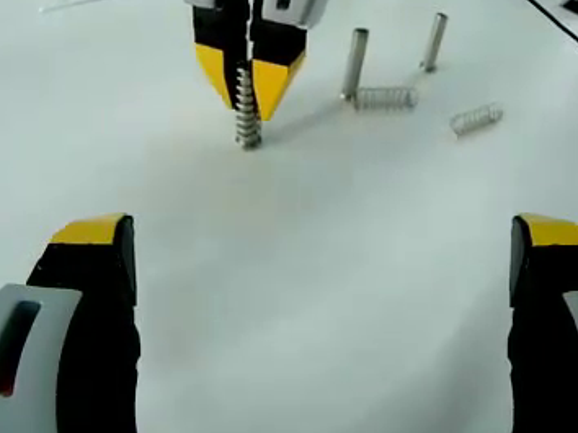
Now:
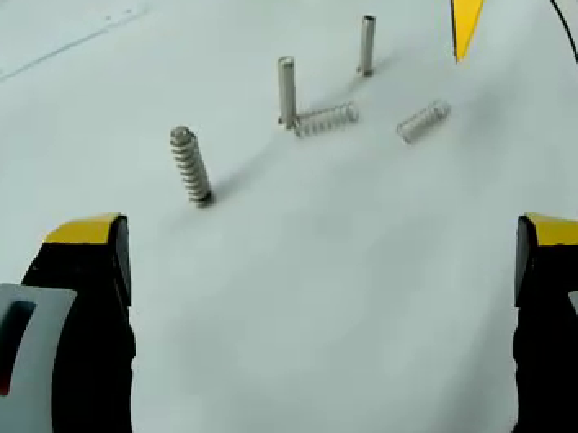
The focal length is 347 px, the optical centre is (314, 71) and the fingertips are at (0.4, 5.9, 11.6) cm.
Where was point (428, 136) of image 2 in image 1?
[478, 135]
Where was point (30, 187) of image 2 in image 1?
[70, 109]
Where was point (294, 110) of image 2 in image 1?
[358, 82]
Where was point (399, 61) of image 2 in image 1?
[460, 66]
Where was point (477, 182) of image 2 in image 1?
[516, 184]
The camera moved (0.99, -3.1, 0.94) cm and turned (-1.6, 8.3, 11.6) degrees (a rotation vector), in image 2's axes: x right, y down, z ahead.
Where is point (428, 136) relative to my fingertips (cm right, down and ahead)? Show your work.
Match in image 1: (478, 135)
Lens distortion: large, but it mostly cancels out here
Without the rotation = (478, 135) rotated by (1.6, -8.3, -11.6) degrees = (428, 94)
Disparity in y = 94 - 136 = -42 px
Pixels from centre = 94 - 71 = 23 px
Depth = (focal length * move down - pixels from centre * move ahead) / disparity = (347 * (-3.1) - 23 * 0.94) / (-42) = (-1075.7 - 21.62) / (-42) = -1097.32 / (-42) = 26.1 cm
Right of the camera: about 9.1 cm
Down from the camera: about 5.2 cm
From the fingertips = (right, down, depth) - fingertips = (9.1, 5.2, 26.1) - (0.4, 5.9, 11.6) = (8.7, -0.7, 14.5) cm
Between the fingers? no
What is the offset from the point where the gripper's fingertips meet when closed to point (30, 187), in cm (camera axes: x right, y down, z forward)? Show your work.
Match in image 1: (70, 109)
Lens distortion: too large to triangulate
Estimated depth: about 19.0 cm
Right of the camera: about -22.1 cm
Down from the camera: about 9.0 cm
From the fingertips = (right, down, depth) - fingertips = (-22.1, 9.0, 19.0) - (0.4, 5.9, 11.6) = (-22.5, 3.1, 7.4) cm
Between the fingers? no
